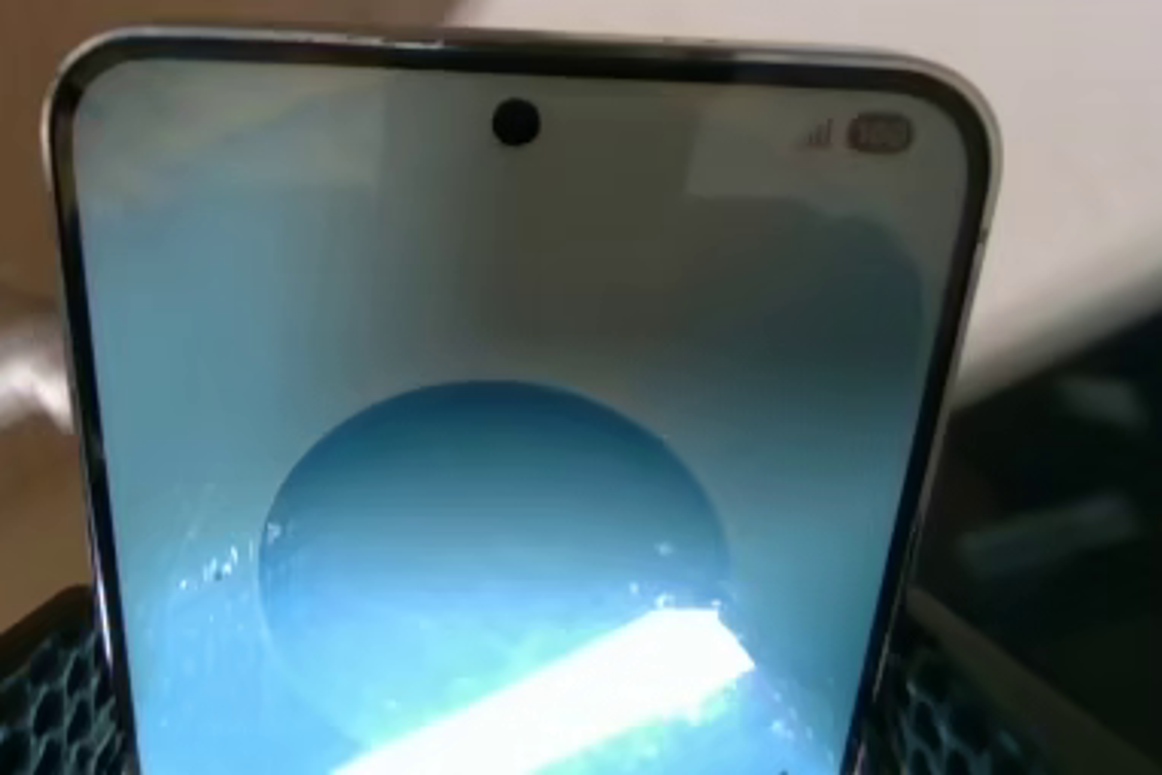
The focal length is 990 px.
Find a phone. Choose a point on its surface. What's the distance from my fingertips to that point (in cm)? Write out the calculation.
Where the fingertips would meet: at (466, 653), depth ≈ 9.5 cm
Phone: at (518, 287), depth ≈ 7.8 cm
Ahead = object depth - fingertip depth = 7.8 - 9.5 = -1.7 cm
Right of the fingertips ≈ 0.4 cm
Down from the fingertips ≈ -3.5 cm
Total distance = √(ahead² + right² + down²) = √((-1.7)² + 0.4² + (-3.5)²) = 3.9 cm
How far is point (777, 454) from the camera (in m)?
0.08
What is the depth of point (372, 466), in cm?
8.4
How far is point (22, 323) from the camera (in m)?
0.68
